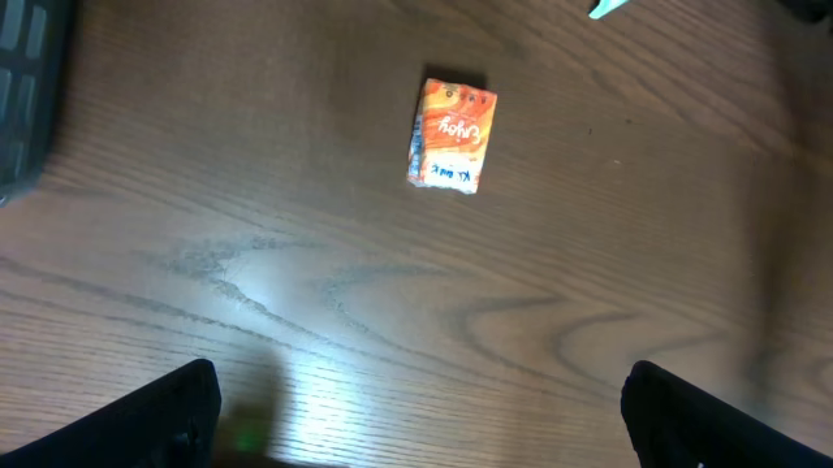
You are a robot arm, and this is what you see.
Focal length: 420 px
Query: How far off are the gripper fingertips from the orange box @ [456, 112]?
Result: 0.237 m
